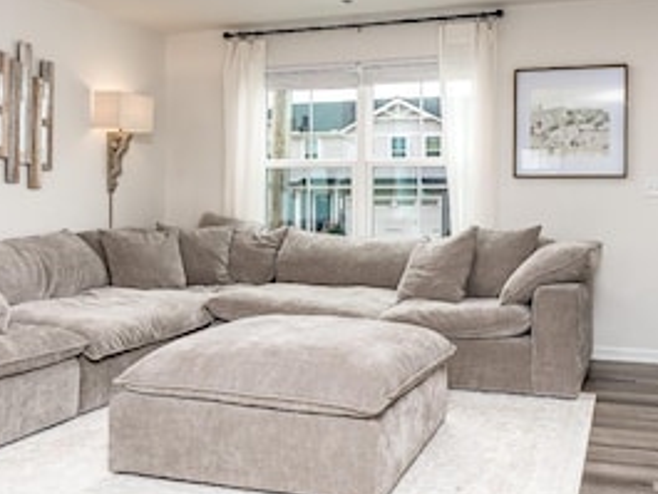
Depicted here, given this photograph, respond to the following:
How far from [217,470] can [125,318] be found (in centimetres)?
143

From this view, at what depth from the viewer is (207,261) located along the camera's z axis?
547cm

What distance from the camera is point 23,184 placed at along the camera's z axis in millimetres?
5042

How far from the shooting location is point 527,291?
13.5 ft

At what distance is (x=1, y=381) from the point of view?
3.33 m

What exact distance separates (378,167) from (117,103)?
75.5 inches

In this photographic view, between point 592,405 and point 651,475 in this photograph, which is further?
point 592,405

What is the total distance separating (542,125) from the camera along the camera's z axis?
16.8 ft

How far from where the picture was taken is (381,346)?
9.70ft

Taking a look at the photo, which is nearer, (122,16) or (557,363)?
(557,363)

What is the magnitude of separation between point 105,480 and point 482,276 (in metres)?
2.57

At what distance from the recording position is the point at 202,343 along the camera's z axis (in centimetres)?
305

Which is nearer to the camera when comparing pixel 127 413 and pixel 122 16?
pixel 127 413

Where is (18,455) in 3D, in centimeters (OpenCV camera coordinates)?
(-123, 83, 325)

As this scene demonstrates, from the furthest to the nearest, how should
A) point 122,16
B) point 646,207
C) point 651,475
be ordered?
point 122,16 > point 646,207 > point 651,475

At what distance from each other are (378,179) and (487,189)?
91cm

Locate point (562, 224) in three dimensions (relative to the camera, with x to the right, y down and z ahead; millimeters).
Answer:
(1611, -159, 5123)

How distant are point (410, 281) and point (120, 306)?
1.66 metres

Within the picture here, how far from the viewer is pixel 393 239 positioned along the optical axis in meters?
5.31

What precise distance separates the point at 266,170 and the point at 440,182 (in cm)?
139

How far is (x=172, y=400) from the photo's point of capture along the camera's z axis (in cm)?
293

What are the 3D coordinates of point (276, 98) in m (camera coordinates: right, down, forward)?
(-0.39, -1.18, 6.01)

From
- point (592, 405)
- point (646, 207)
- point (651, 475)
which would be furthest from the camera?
point (646, 207)
